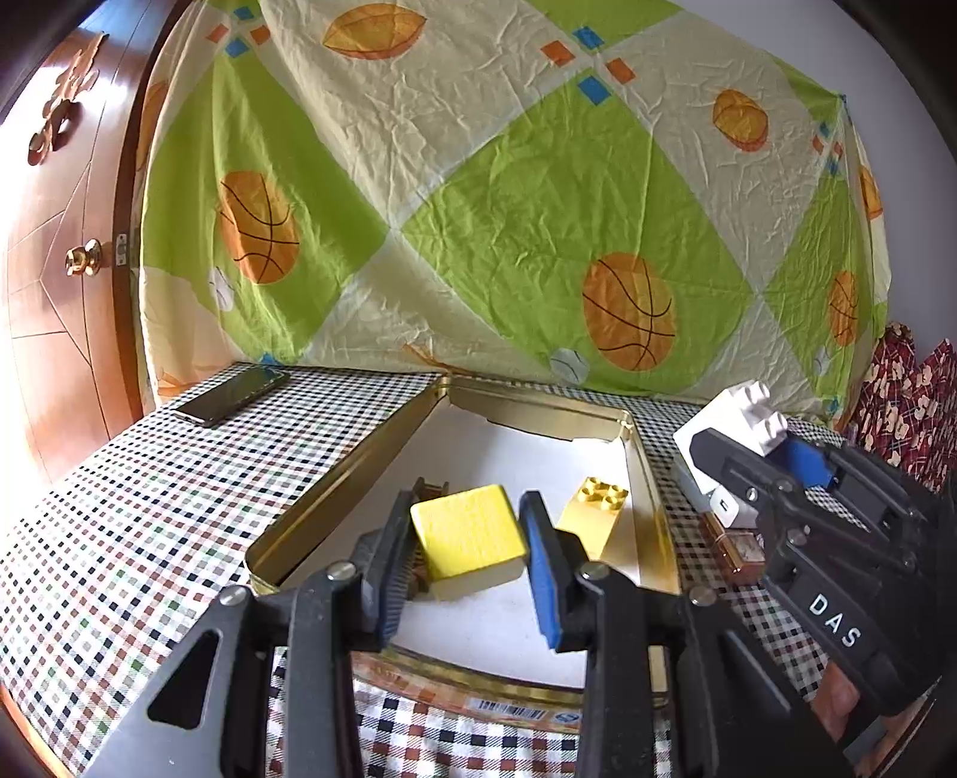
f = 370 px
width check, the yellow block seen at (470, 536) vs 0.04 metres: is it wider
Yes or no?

no

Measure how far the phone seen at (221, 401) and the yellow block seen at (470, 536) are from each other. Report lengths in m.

My estimate is 0.391 metres.

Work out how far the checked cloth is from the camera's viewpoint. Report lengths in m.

0.180 metres, roughly.

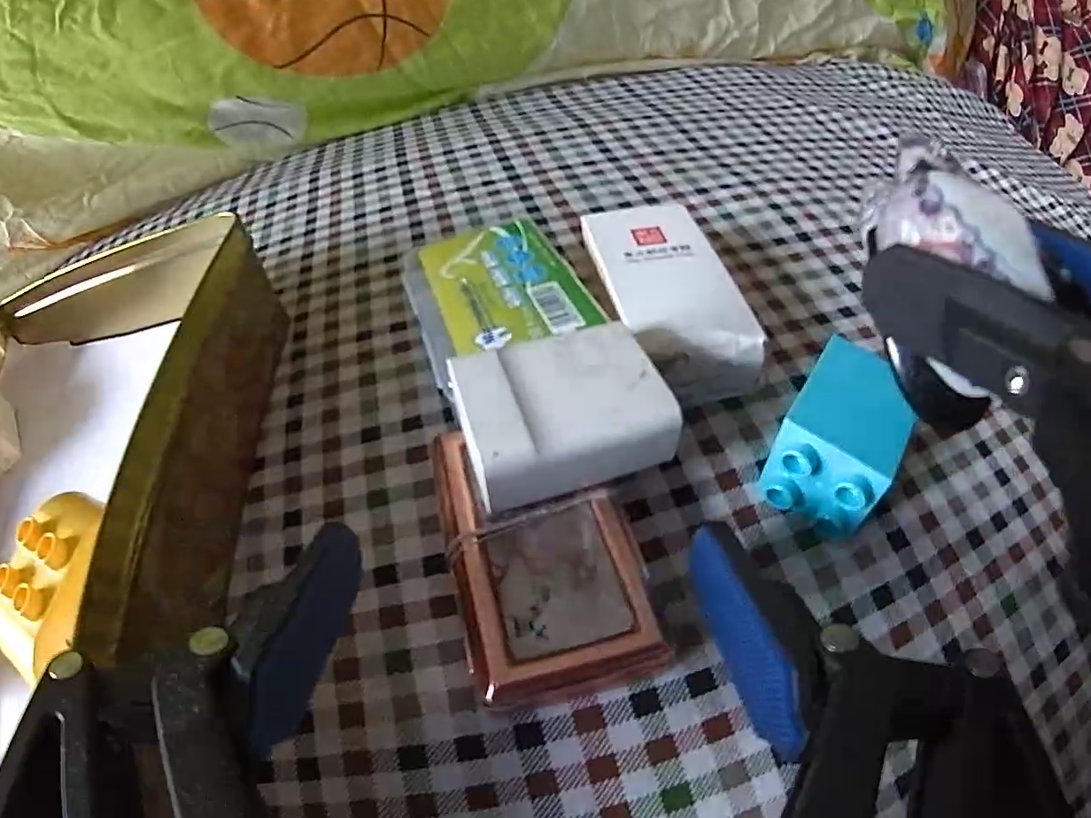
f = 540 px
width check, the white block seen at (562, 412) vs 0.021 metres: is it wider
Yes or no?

yes

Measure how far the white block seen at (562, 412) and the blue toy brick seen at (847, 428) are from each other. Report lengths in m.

My estimate is 0.069 metres.

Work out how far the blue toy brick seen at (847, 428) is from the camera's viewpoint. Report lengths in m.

0.113 metres, roughly.

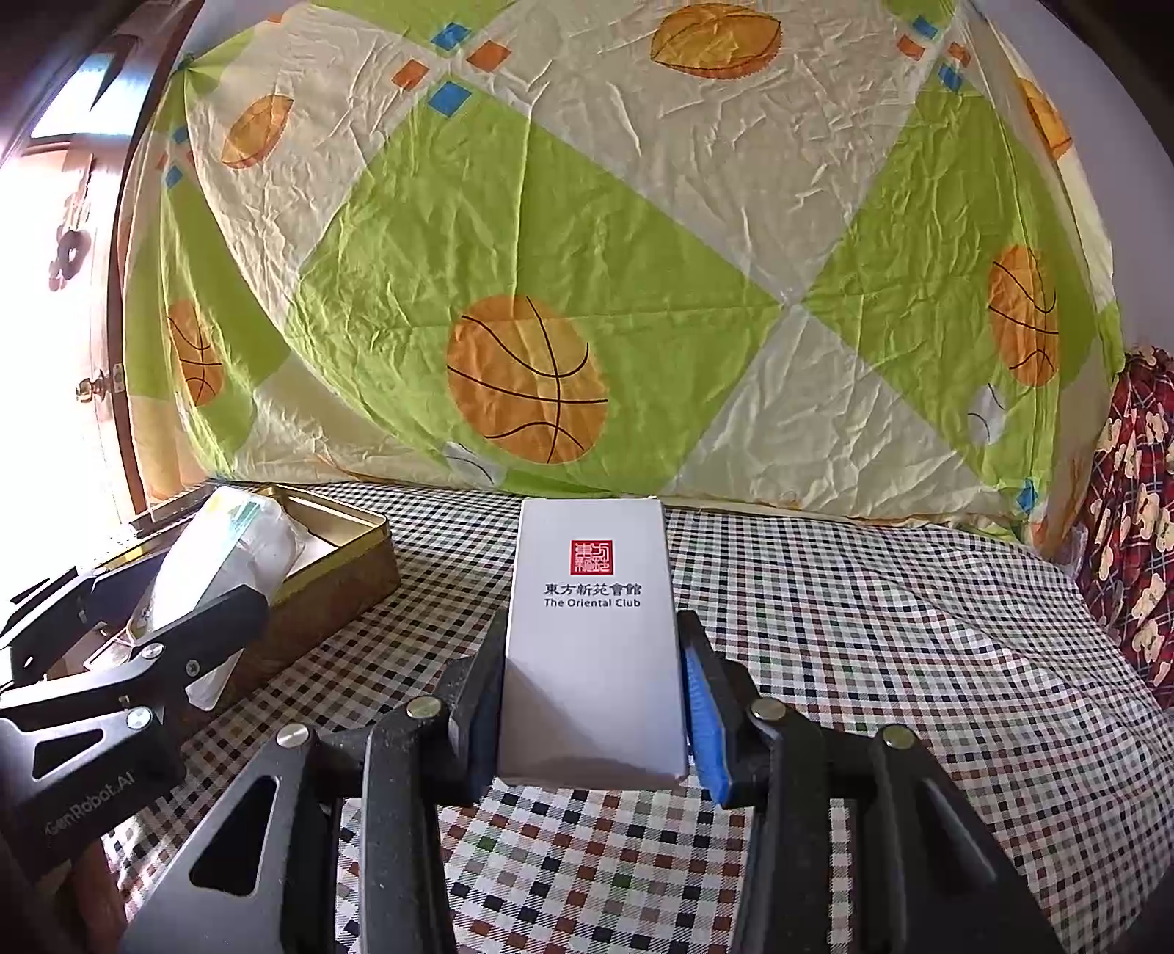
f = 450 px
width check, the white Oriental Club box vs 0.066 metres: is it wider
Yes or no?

no

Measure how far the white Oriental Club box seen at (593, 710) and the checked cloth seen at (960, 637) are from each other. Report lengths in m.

My estimate is 0.309 metres.

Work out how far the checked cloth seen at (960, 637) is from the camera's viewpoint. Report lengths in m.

0.236 metres, roughly.

